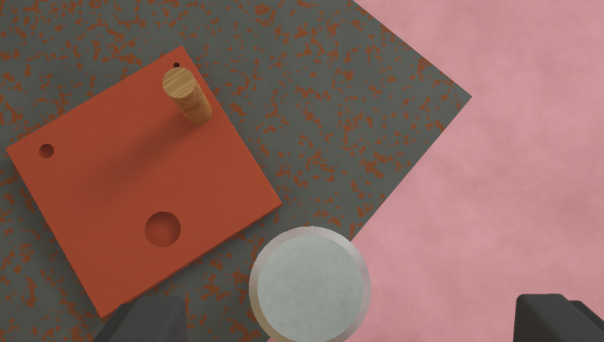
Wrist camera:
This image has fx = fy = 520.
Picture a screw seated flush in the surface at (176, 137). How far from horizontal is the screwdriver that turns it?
90°.
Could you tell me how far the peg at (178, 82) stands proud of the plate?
6.2 cm.
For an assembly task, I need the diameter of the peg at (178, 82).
1.8 cm.
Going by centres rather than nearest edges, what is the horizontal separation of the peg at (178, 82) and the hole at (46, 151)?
10.5 cm.
